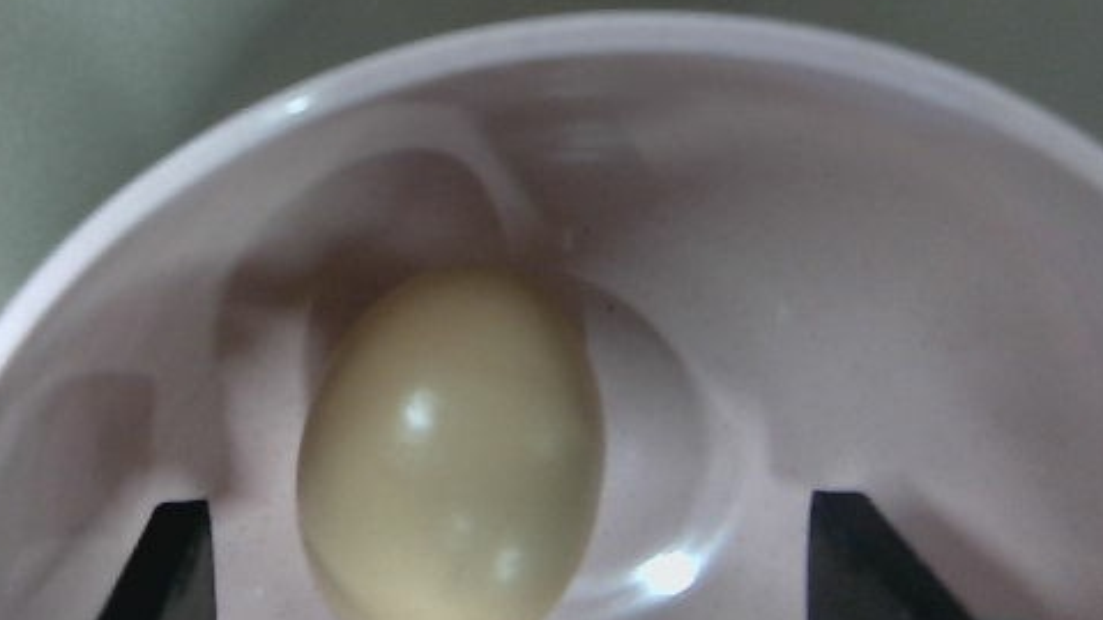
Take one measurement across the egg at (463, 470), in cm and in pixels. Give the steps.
Actual span: about 4.2 cm
Endpoints: (298, 470), (602, 470)
Span in the image = 602 - 298 = 304 px
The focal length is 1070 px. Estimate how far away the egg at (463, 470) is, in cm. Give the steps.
Depth = focal length * actual span / span in the image = 1070 * 4.2 / 304 = 14.8 cm
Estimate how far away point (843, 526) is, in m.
0.14
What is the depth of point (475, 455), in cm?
13.8
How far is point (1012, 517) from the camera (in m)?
0.15
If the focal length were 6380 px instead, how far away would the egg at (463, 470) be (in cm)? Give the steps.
Depth = focal length * actual span / span in the image = 6380 * 4.2 / 304 = 88.1 cm
